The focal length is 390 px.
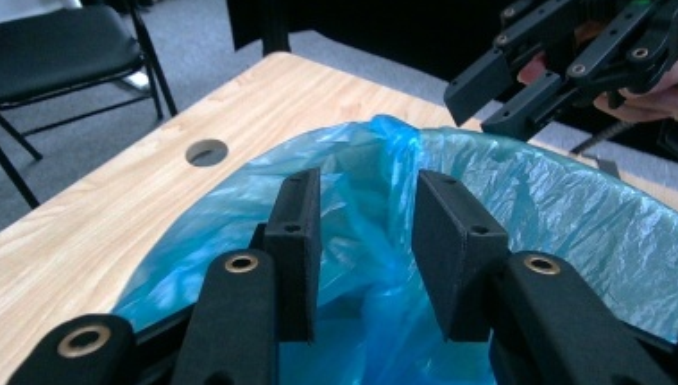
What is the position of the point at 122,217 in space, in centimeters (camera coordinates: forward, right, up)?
(39.2, -22.1, -2.6)

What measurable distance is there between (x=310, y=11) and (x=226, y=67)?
49.0cm

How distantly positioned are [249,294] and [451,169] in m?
0.14

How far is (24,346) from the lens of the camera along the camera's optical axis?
0.991 ft

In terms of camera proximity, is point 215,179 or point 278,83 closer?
point 215,179

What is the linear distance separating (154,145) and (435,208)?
0.45 meters

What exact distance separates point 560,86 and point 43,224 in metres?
0.46

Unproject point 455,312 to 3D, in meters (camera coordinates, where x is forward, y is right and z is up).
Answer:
(0.079, 0.024, -0.024)

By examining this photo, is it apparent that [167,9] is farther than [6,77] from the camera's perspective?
Yes

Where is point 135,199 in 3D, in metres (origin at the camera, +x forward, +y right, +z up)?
(0.410, -0.218, -0.008)

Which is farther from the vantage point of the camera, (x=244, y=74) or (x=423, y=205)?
(x=244, y=74)

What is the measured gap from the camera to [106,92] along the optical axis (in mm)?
1530

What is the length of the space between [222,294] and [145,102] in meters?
1.66

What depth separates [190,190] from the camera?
420 millimetres

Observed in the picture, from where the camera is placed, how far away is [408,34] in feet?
4.42

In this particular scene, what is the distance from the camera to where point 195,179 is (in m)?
0.43

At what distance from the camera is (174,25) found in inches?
77.53

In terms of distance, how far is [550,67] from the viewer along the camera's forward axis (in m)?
0.23

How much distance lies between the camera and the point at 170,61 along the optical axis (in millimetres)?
1729

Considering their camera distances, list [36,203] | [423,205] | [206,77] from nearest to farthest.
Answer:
[423,205], [36,203], [206,77]

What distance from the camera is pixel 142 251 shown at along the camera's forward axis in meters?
0.36

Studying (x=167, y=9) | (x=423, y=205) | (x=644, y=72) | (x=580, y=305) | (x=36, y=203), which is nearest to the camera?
(x=580, y=305)

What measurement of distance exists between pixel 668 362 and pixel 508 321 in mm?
23
